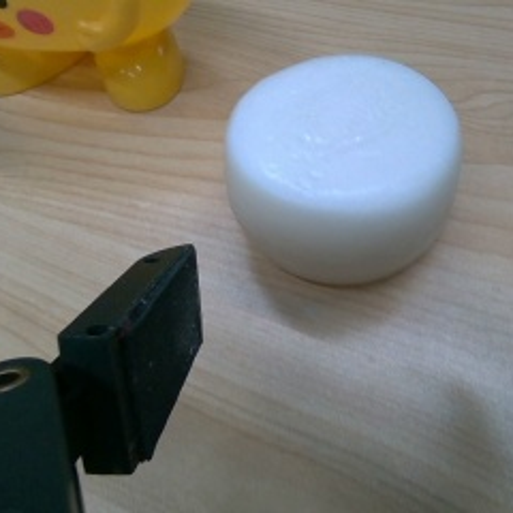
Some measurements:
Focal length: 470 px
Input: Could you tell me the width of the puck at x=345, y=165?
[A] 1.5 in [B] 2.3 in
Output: B
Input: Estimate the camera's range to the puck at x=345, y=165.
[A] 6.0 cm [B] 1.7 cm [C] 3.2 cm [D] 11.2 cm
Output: D
